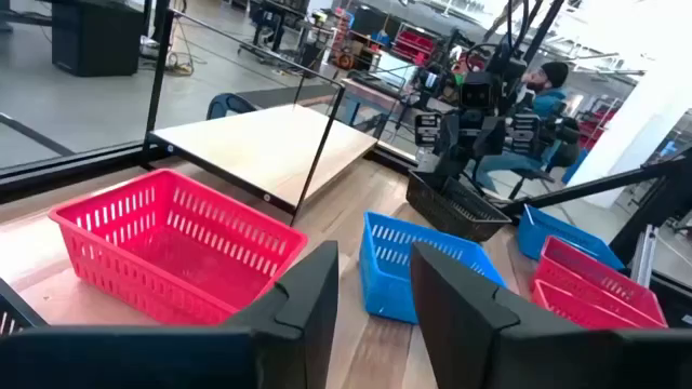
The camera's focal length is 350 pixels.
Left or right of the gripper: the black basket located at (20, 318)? Left.
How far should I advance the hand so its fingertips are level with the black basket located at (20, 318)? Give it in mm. 49 mm.
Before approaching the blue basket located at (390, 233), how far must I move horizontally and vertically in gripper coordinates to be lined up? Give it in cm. 3.9 cm to the right, 12.5 cm down.
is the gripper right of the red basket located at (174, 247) Yes.
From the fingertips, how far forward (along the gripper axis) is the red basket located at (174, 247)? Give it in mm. 188 mm.
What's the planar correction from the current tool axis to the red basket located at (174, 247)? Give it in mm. 170 mm to the left, 97 mm down.
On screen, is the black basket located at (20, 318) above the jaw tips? No.
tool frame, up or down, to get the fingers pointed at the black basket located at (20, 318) Down.
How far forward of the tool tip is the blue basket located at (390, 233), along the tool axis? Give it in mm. 276 mm.
